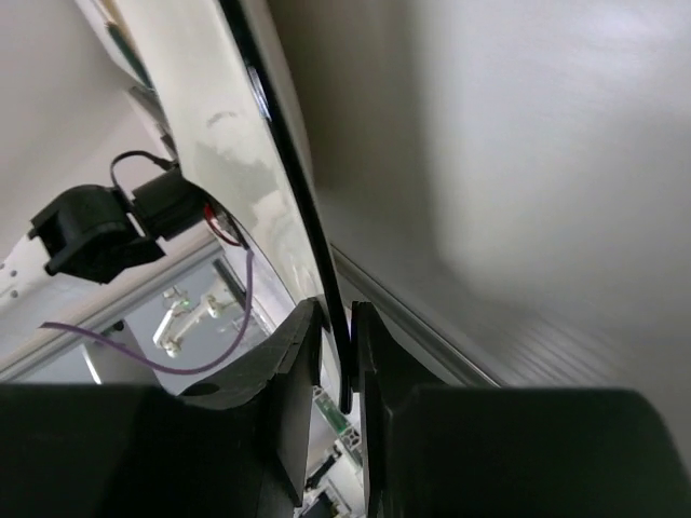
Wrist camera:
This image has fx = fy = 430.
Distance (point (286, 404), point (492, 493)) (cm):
5
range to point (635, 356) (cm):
7
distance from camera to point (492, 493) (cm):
3
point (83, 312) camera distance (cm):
71
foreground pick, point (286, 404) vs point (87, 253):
point (286, 404)
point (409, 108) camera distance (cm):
9
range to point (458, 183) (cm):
9
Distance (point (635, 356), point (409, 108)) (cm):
6
